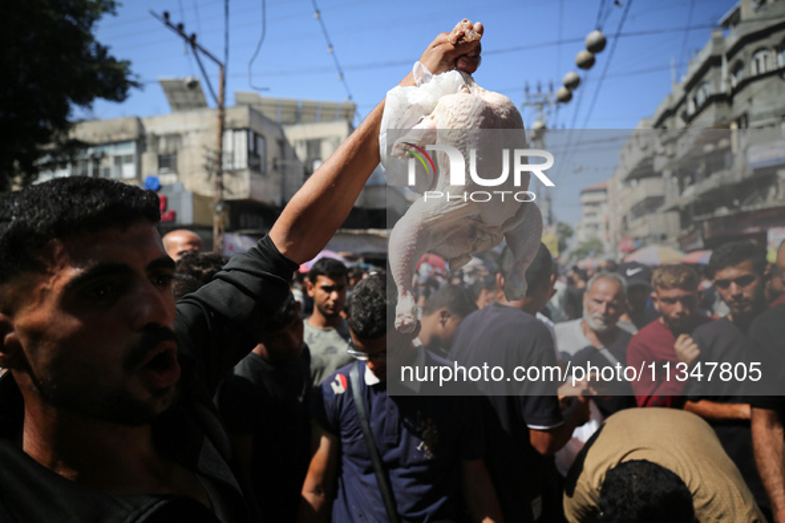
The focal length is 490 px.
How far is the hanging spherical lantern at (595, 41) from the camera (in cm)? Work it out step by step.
Edge pixels: (596, 29), (596, 53)
Real size ≈ 31.6 cm
Apparent size = 53 - 29 = 24 px
Distance = focal length * real size / apparent size = 490 * 31.6 / 24 = 645.2 cm
